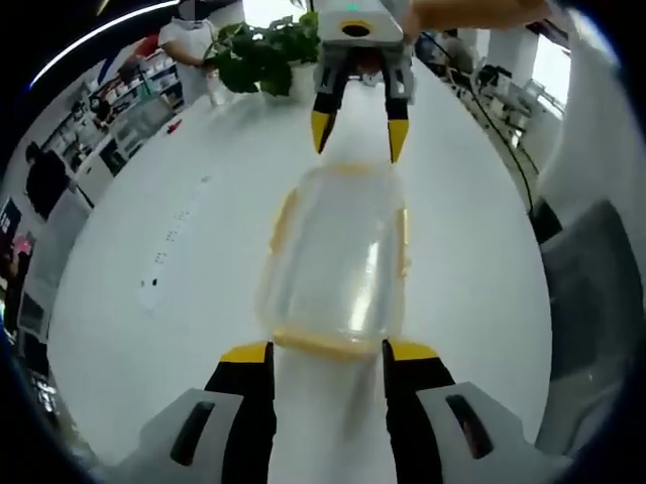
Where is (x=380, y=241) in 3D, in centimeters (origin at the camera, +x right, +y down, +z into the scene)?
(6.1, -0.2, 24.8)

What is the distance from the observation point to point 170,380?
0.530ft

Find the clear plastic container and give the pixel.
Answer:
[339,252]

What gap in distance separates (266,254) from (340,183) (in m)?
0.15

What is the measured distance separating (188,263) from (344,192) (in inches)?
9.45

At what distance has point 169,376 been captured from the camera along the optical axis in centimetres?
16.4

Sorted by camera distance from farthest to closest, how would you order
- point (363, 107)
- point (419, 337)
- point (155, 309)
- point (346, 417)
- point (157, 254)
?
point (363, 107) > point (157, 254) > point (155, 309) > point (419, 337) > point (346, 417)

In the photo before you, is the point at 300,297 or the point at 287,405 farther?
the point at 300,297

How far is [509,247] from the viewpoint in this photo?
0.23 meters

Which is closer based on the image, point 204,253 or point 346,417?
point 346,417

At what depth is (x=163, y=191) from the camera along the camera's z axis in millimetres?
345

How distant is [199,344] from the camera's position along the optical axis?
190mm

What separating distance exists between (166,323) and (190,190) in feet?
0.80

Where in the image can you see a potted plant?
(257, 55)

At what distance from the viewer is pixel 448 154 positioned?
338 mm

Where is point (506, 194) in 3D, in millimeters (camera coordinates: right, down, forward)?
(325, -89, 283)

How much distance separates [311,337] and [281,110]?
529 millimetres

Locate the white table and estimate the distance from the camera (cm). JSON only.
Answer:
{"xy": [152, 201], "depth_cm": 33.4}

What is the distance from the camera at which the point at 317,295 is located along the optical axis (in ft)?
0.71

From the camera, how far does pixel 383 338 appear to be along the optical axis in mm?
191
